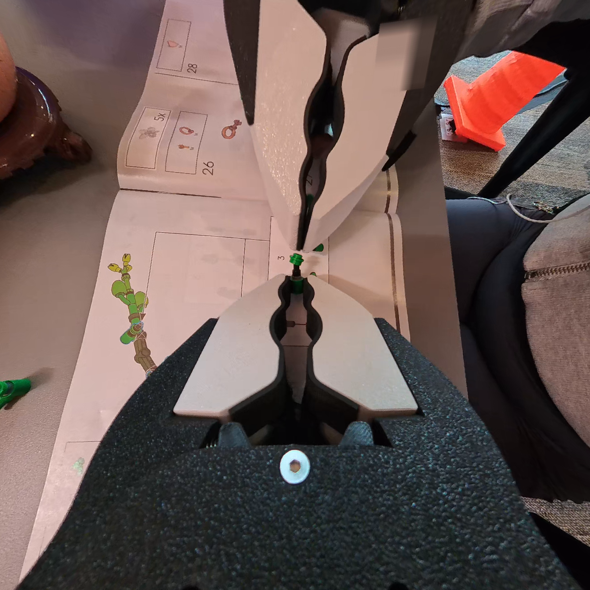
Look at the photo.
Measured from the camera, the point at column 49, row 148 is 0.136 metres away.
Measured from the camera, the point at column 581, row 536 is 0.755 metres away.
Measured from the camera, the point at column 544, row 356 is 0.205 metres away.
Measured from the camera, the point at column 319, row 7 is 0.100 metres away.
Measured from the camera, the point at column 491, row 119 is 1.027 metres away.
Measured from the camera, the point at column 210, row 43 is 0.190 metres away.
